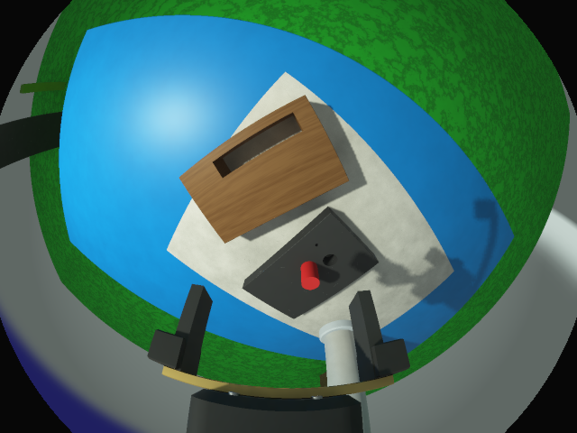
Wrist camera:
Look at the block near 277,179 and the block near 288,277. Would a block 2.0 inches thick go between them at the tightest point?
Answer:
no
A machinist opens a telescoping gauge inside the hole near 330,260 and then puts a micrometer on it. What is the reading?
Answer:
0.8 inches
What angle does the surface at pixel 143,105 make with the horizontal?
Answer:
0°
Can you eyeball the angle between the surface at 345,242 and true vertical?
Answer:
90°
